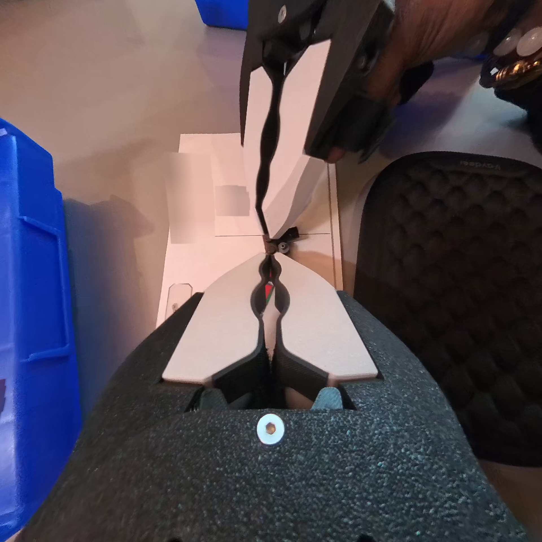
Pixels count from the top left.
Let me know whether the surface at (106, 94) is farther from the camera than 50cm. Nope.
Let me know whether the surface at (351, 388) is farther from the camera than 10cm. Nope.
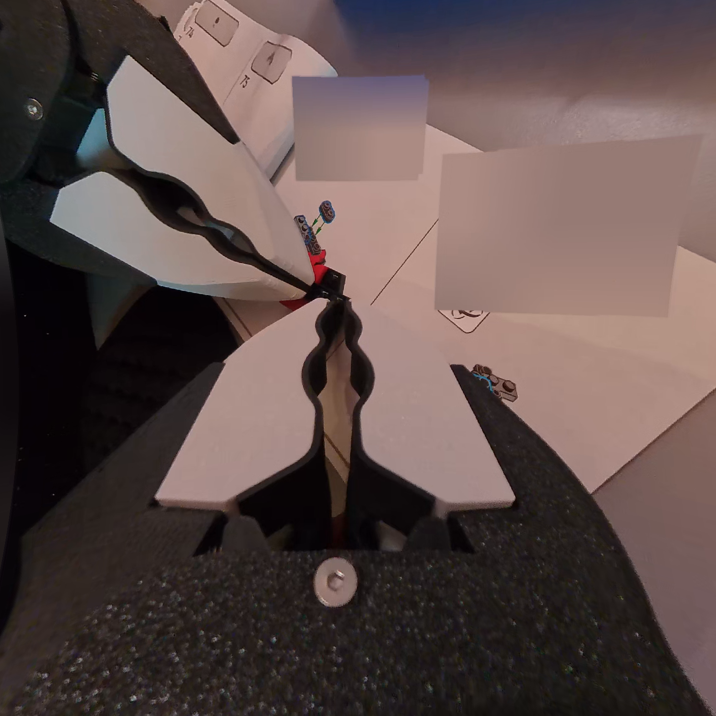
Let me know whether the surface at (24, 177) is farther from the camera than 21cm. Nope.
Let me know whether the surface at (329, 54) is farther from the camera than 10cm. Yep.
